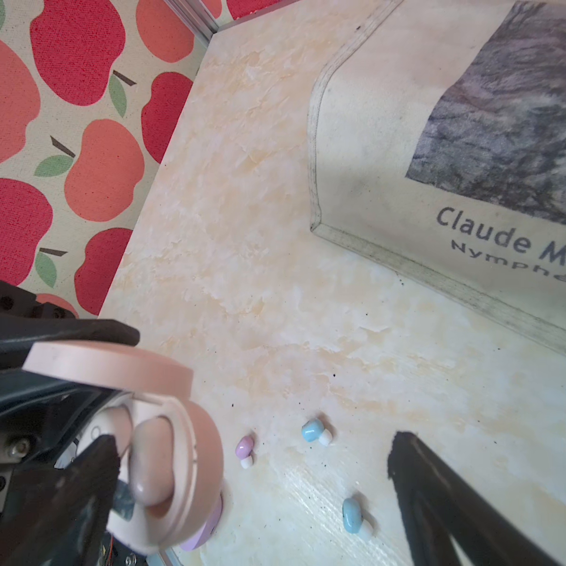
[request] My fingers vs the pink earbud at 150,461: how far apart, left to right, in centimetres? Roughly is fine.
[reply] left 3
